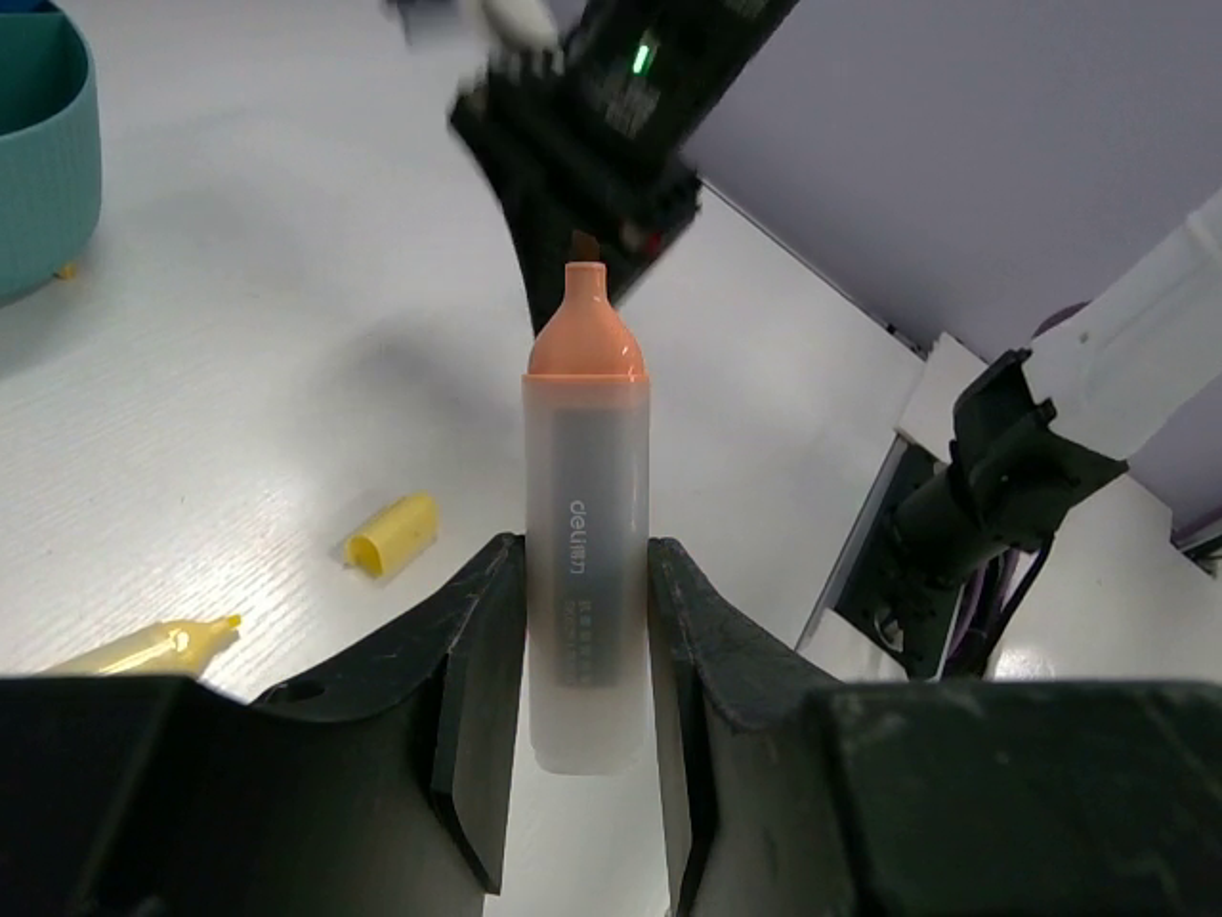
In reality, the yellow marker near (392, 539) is 1.0 inches wide.
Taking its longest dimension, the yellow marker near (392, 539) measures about 1.8 inches.
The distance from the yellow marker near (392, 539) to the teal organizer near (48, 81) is 10.3 inches.
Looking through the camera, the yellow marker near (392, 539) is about 13.1 inches away.
